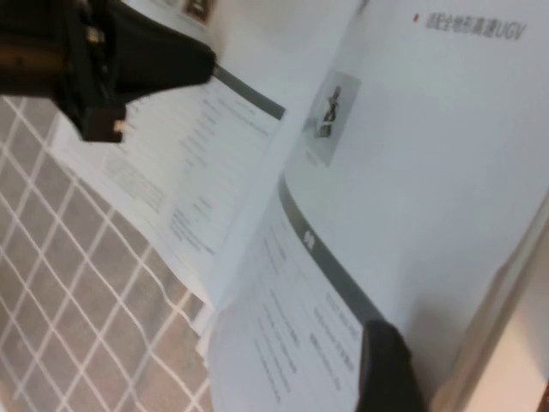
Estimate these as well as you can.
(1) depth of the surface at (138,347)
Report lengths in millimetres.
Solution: about 386 mm
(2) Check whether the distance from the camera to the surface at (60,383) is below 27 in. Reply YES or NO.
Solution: YES
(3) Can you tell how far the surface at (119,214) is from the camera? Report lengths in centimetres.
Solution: about 39.3 cm
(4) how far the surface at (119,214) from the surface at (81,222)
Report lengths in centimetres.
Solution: about 4.9 cm
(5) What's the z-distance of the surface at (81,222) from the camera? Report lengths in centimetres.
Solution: about 42.2 cm
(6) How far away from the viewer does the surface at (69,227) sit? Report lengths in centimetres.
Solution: about 43.1 cm
